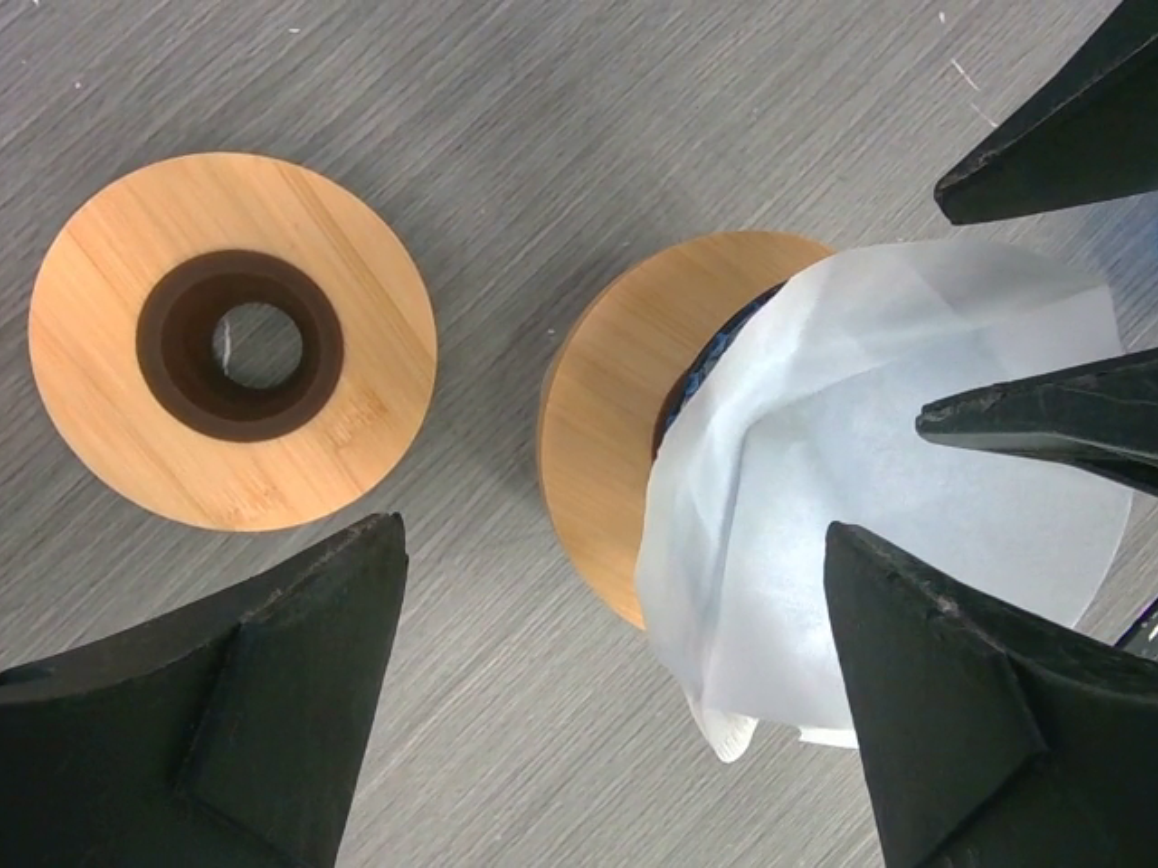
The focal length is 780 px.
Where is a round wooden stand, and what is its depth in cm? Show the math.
Location: (639, 335)
Edges: (567, 552), (732, 232)
Apparent span = sqrt((732 - 567)^2 + (552 - 232)^2) = 360 px
Real span ≈ 9.7 cm
Depth = focal length * real span / apparent span = 780 * 9.7 / 360 = 21.0 cm
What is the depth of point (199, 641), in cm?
8.5
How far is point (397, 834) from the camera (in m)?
0.308
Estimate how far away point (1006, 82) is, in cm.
33.1
